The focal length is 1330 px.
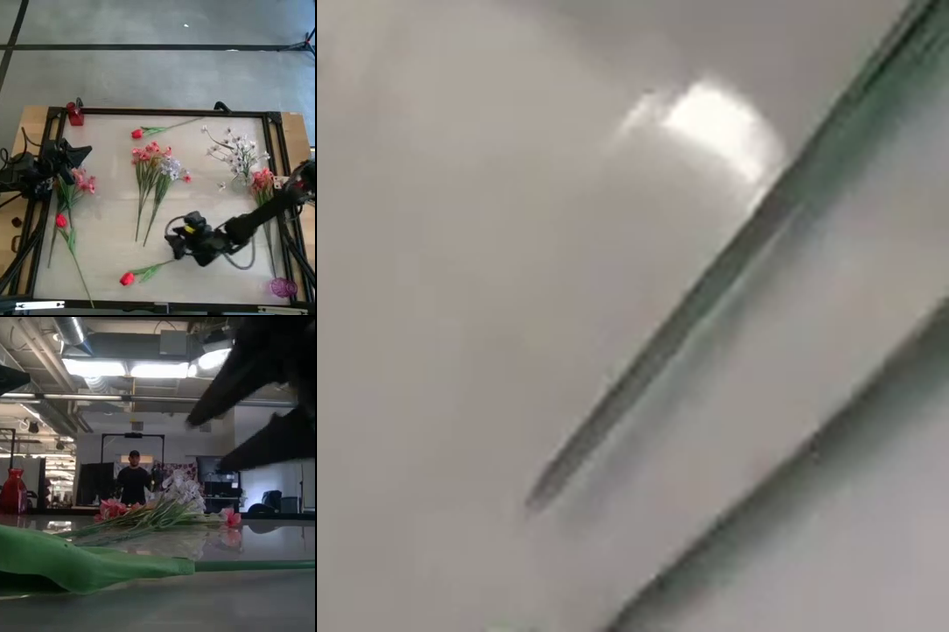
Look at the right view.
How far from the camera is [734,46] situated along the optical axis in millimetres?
273

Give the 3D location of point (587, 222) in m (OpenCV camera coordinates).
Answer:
(-0.009, -0.019, 0.276)

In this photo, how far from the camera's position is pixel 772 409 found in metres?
0.223

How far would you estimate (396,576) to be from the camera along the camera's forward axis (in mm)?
263

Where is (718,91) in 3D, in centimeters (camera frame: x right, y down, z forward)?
(1.7, -4.4, 27.0)

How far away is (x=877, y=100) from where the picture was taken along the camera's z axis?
9.51 inches

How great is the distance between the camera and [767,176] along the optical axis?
249 mm

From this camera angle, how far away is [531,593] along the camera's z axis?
0.779 feet

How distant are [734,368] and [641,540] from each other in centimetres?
3.4

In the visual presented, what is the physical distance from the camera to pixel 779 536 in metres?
0.209

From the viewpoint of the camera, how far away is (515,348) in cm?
27.3

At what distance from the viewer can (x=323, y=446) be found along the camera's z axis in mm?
300

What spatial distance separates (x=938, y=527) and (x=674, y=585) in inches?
1.90

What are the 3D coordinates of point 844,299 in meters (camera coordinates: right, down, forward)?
(0.036, -0.002, 0.224)
